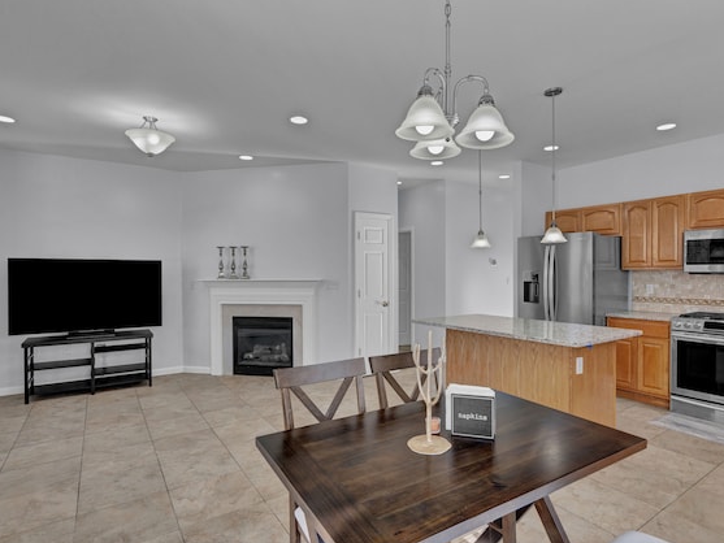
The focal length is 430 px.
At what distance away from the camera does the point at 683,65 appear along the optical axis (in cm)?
275

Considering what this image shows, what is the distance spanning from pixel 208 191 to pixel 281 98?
2798 mm

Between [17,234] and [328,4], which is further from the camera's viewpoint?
[17,234]

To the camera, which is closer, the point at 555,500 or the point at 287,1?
the point at 287,1

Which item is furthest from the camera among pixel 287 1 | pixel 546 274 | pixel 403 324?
pixel 403 324

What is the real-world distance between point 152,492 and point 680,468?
3511 millimetres

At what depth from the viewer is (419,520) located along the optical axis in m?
1.10

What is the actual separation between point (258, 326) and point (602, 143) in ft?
15.1

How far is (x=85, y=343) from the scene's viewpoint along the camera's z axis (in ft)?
16.7

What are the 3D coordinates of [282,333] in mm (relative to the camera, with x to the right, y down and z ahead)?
(-1044, 815, 5661)

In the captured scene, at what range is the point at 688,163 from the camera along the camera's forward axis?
14.2ft

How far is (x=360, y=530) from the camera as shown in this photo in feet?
3.48

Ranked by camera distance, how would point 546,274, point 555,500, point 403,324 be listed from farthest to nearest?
point 403,324
point 546,274
point 555,500

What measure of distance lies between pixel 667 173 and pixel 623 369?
2167mm

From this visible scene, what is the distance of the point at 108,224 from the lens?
210 inches

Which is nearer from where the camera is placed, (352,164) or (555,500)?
(555,500)

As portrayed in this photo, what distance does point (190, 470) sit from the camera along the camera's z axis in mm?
2984

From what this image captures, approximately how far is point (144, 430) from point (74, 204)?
2997 mm

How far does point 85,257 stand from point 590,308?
228 inches

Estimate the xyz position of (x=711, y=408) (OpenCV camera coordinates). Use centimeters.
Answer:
(313, 123, 372)

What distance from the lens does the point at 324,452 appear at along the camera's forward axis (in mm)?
1514

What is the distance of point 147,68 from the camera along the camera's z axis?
112 inches

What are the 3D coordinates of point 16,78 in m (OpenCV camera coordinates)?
(-2.39, -1.34, 3.02)
